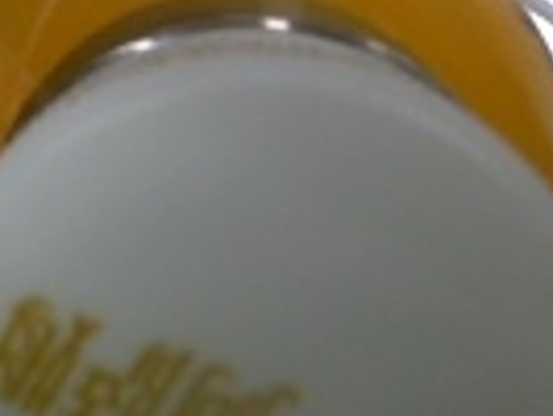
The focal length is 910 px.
Which is farther from the spot the photo was taken from, the white cap seen at (280, 347) or the point at (546, 14)? Answer in JSON.
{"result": "point at (546, 14)"}
Please tell me the depth of the point at (355, 122) as seen from the camera. Give it in centimeters. Answer in JSON.
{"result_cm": 6.2}
What is the distance between the camera and the point at (388, 401), in centimeters? Answer in JSON.
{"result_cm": 6.4}
what is distance of the point at (214, 197) to the camera
Give it in centimeters. Answer in JSON.
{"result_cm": 6.1}
distance from the point at (546, 14) to the white cap seen at (280, 347), in centimeters? Answer in JSON.
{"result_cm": 16.8}
Straight-line distance, the point at (372, 397) to the point at (355, 122), in centimeters? Answer in JSON.
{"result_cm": 1.9}
camera to the point at (372, 397) distance pls
Give it in centimeters. Answer in JSON.
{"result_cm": 6.4}
At what distance from the camera does the point at (309, 185) appear, in centimeters? Answer in JSON.
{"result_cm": 6.2}
